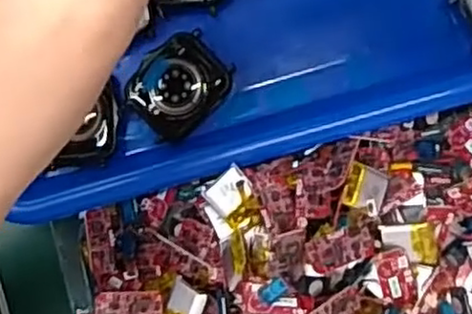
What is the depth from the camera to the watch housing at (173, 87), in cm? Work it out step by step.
Edge pixels: (140, 117), (214, 51)
True span across the line of sight ≈ 4.4 cm
Span in the image = √((214 − 140)² + (117 − 51)²) = 99 px
Focal length ≈ 700 px
Distance from the camera = focal length × true span ÷ span in the image = 700 × 4.4 ÷ 99 = 31.1 cm
